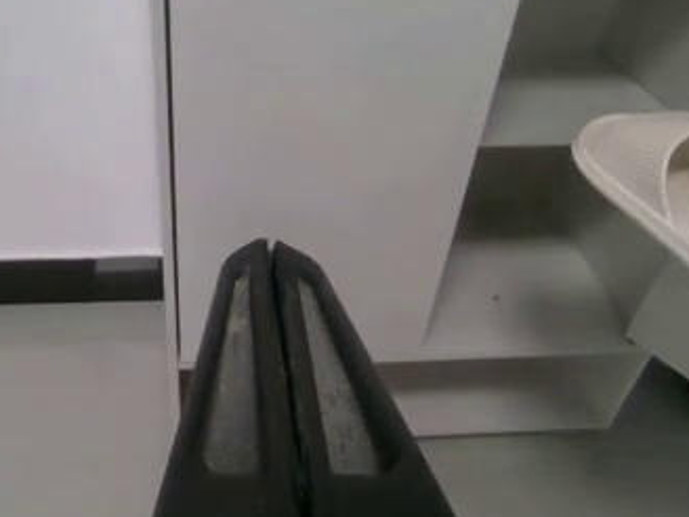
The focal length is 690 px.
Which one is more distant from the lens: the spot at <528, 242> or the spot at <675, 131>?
the spot at <528, 242>
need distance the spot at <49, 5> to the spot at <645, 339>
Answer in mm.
668mm
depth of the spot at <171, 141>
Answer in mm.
482mm
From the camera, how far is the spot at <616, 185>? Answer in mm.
446mm
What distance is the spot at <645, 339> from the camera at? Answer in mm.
722mm
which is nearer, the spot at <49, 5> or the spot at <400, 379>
the spot at <49, 5>
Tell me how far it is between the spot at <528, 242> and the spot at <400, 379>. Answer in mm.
226mm
